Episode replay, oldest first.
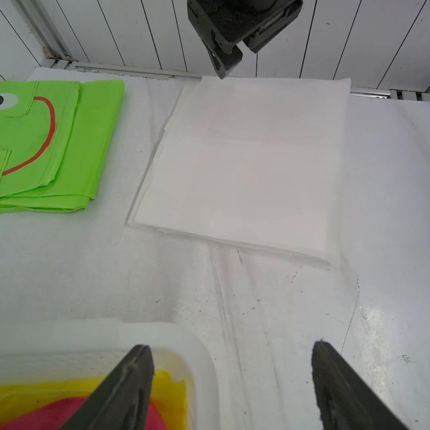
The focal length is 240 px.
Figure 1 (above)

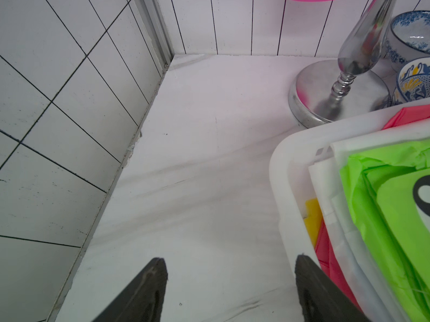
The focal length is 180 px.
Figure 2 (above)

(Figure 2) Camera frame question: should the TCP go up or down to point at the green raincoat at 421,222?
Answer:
up
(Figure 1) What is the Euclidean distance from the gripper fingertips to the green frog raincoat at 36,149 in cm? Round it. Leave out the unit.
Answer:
37
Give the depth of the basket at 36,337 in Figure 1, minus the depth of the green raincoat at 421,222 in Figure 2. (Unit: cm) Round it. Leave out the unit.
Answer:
6
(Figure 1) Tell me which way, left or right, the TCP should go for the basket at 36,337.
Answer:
left
